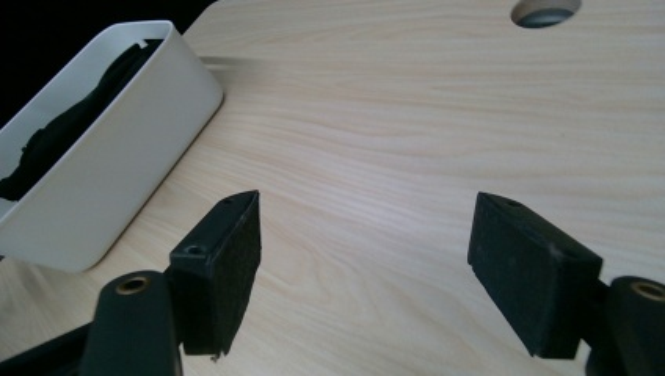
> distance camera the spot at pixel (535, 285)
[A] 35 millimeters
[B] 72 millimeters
[B] 72 millimeters
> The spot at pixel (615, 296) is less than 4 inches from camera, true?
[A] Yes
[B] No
[A] Yes
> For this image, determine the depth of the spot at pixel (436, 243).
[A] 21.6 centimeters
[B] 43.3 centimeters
[A] 21.6 centimeters
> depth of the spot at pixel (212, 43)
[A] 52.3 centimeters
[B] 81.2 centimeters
[A] 52.3 centimeters
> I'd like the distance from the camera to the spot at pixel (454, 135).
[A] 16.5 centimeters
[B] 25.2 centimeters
[B] 25.2 centimeters
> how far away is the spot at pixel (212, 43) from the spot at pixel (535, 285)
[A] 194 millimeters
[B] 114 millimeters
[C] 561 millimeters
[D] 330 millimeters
[C] 561 millimeters
